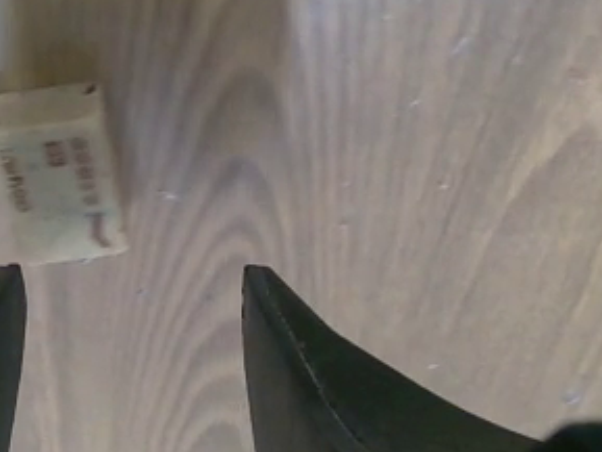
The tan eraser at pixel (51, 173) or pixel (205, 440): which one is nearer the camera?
It's the tan eraser at pixel (51, 173).
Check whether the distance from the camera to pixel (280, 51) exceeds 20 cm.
No.
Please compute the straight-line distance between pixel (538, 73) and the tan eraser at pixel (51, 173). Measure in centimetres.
Around 9.2 cm.
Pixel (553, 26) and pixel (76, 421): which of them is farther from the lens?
Pixel (76, 421).
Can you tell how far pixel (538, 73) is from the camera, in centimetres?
That's 16.0 cm.
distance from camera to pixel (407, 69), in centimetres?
I'd estimate 15.4 cm.
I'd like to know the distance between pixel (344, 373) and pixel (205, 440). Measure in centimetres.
13.8 cm or so.
